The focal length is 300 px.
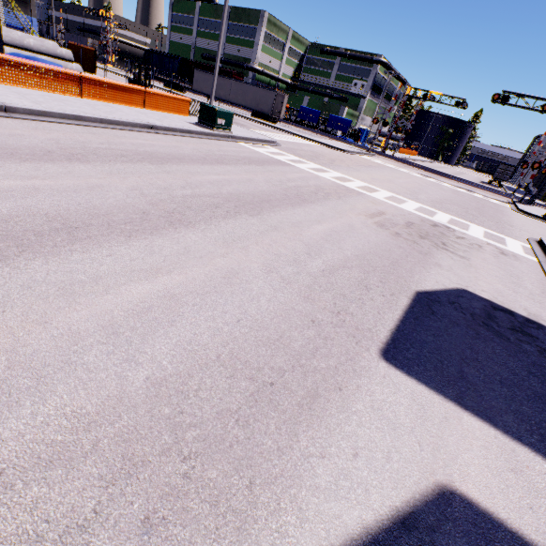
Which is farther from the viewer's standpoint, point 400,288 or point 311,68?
point 311,68

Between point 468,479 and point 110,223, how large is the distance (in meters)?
5.53

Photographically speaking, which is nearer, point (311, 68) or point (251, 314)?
point (251, 314)

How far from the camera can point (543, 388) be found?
4151mm

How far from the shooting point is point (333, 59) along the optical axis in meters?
60.5

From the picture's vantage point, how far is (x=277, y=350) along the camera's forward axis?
11.1 feet

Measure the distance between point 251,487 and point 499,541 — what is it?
191cm

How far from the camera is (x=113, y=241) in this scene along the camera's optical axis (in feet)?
14.5

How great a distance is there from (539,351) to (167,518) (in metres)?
5.97

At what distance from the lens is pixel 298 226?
23.6ft

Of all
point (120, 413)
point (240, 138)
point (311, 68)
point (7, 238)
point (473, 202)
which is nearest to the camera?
point (120, 413)

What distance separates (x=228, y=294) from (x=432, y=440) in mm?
2753

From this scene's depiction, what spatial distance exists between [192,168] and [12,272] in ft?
22.3

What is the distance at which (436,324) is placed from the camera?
490cm

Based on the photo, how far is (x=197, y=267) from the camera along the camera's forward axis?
441 centimetres

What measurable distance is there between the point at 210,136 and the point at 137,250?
1304 centimetres

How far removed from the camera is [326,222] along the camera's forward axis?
8035 mm

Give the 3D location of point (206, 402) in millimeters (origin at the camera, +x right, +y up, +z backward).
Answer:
(-575, -1121, -2605)

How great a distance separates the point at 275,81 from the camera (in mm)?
58300

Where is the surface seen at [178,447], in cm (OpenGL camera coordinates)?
(-70, -129, -223)

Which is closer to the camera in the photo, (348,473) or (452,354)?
(348,473)

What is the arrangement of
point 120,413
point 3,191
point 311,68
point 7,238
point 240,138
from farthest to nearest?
point 311,68 → point 240,138 → point 3,191 → point 7,238 → point 120,413

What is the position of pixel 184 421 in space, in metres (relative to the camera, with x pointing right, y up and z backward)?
(-0.71, -1.19, -2.41)
